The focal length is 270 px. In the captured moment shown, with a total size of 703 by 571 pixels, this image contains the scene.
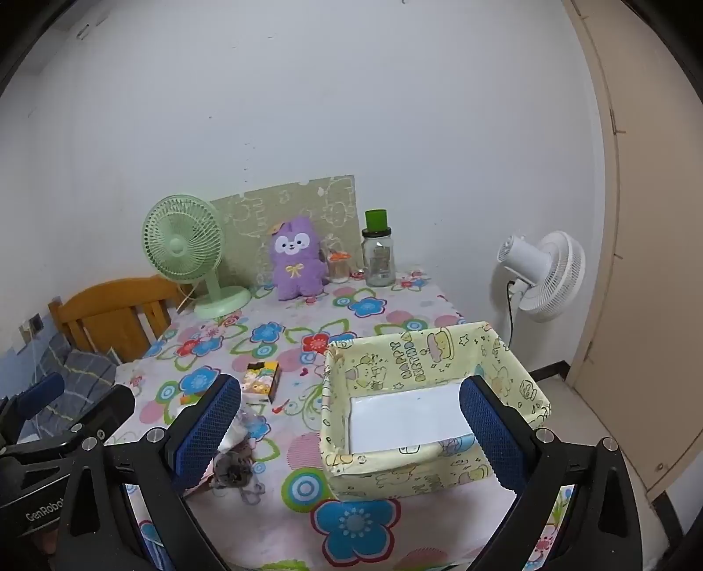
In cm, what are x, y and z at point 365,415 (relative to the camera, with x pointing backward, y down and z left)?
(-30.7, 13.9, -2.0)

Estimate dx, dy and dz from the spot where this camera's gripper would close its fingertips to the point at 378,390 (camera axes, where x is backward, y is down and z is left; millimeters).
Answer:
(-197, 76, -36)

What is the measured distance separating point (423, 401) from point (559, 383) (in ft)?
4.325

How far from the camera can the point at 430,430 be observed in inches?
10.78

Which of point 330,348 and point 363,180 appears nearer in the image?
point 330,348

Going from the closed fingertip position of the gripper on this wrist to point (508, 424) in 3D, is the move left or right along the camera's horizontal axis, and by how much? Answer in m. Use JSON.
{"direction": "right", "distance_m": 0.050}

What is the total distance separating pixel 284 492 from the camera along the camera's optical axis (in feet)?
0.747

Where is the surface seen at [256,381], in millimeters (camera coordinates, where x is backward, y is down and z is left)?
(-363, 117, 134)

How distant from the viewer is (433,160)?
26.59 inches

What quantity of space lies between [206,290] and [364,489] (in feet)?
2.593

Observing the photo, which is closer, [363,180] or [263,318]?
[263,318]

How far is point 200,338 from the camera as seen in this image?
0.544 metres

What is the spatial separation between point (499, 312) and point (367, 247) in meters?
0.601

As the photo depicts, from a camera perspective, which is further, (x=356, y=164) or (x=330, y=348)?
(x=356, y=164)

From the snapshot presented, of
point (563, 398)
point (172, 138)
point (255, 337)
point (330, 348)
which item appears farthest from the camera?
point (563, 398)

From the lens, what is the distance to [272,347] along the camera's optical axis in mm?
487

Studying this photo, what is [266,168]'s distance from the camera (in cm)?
65.8

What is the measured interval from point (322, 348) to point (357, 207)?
0.434m

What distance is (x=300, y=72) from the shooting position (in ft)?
1.777

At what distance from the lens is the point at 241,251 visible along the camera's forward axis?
75.2 centimetres

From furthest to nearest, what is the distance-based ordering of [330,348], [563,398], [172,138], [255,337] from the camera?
[563,398], [172,138], [255,337], [330,348]

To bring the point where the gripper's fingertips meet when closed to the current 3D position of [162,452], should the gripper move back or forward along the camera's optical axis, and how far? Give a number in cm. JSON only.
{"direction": "back", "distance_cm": 7.5}

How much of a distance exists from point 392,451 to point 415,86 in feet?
2.759

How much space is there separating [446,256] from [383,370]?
592mm

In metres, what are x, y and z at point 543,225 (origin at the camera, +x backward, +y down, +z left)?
(-0.760, -0.272, -0.694)

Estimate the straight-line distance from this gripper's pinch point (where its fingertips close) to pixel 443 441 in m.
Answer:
0.101

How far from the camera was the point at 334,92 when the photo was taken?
0.578 m
